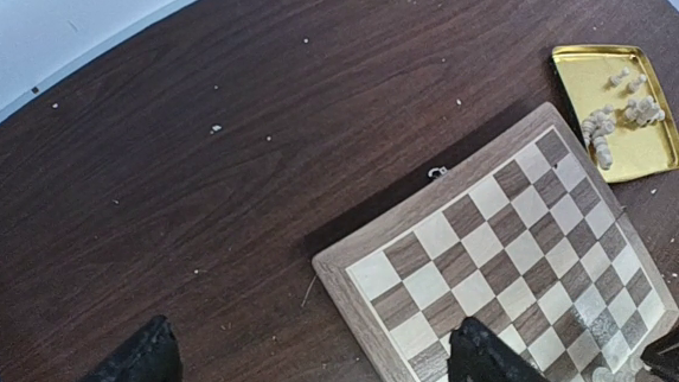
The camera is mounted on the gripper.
- gripper tip distance to the board at 519,241: 0.29 m
